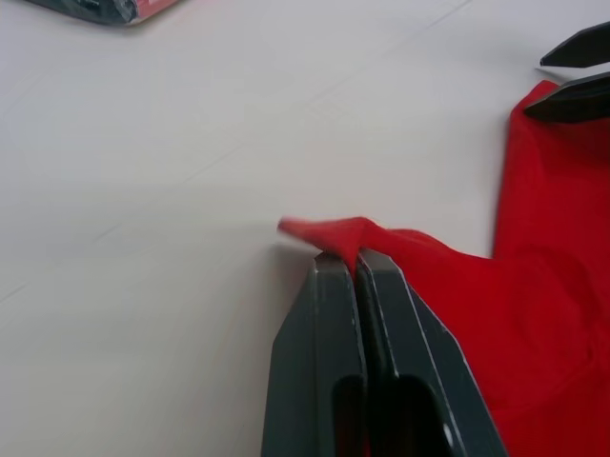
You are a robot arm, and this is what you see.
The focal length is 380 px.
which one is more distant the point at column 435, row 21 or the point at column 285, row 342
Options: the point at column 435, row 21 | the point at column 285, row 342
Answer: the point at column 435, row 21
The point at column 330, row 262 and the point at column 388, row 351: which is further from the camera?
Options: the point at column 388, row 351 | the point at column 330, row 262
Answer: the point at column 330, row 262
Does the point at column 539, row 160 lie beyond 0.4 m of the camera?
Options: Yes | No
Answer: No
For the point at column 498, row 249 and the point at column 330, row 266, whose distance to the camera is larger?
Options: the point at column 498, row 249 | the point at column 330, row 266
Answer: the point at column 498, row 249
